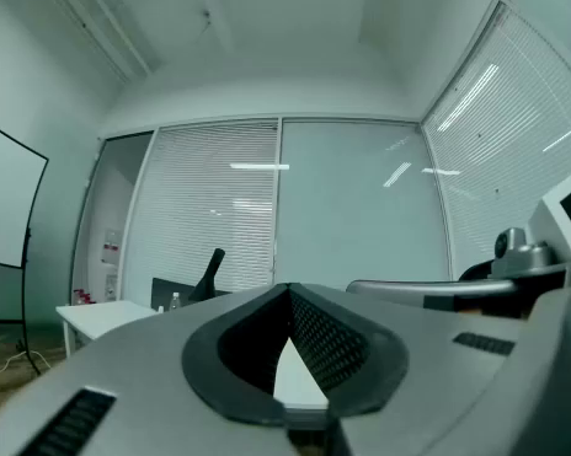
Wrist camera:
Let me know the depth of the lamp at (212, 272).
Answer:
0.76 m.
Compute the depth of the surface at (199, 277) in camera coordinates.
Answer:
1.22 m.
Along the viewing direction, how far away is the surface at (134, 87)?
Answer:
1.58 m.
What is the distance between the camera and the surface at (254, 210)?
Answer:
1.27 m.
Can you tell how far the surface at (204, 256) is from the camera?
Answer:
1.25 m.
How far does the camera sit from the surface at (294, 140)?
Answer:
1.34 m.
Estimate the distance from the camera to the surface at (320, 68).
Answer:
1.41 m.
What's the depth of the surface at (186, 155) in this frame?
Answer:
1.38 m.
